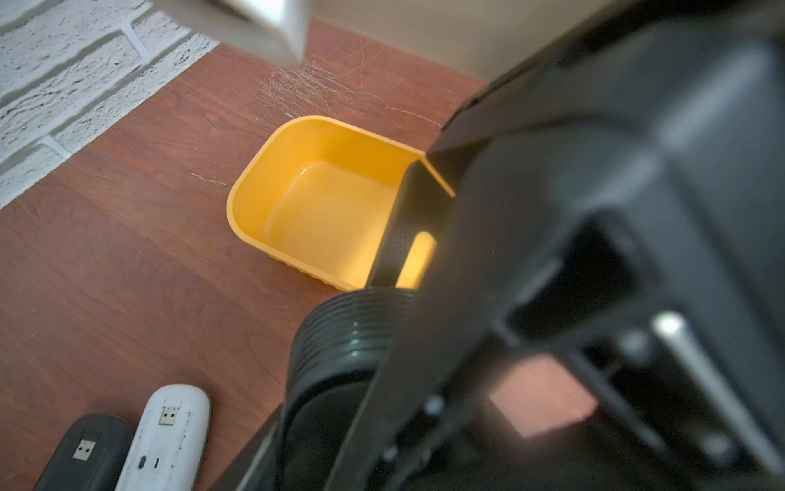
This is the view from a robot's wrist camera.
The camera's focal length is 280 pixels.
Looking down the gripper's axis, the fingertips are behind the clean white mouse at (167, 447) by 73 mm.
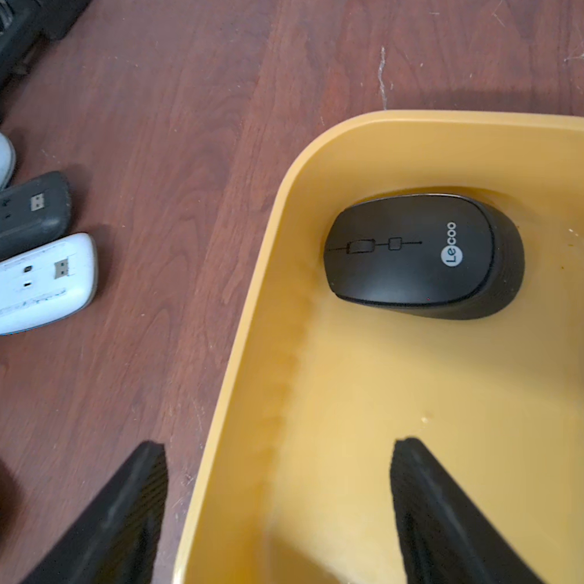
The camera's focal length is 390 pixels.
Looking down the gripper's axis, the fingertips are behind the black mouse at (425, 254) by 103 mm.
